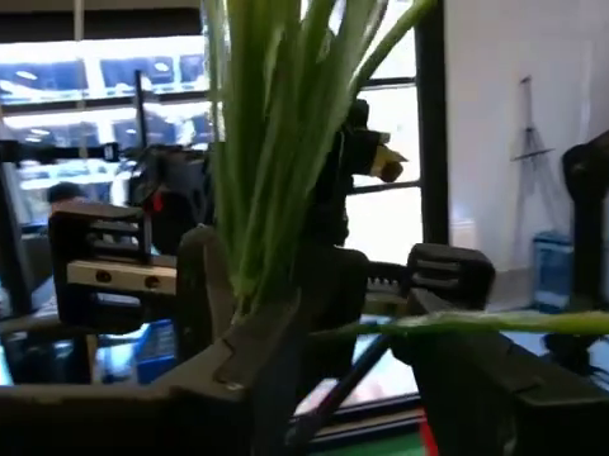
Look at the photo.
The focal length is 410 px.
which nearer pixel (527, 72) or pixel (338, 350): pixel (338, 350)
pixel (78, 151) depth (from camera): 1.07 m
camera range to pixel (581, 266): 0.64 m
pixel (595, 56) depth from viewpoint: 2.63 m
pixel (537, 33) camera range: 2.72 m
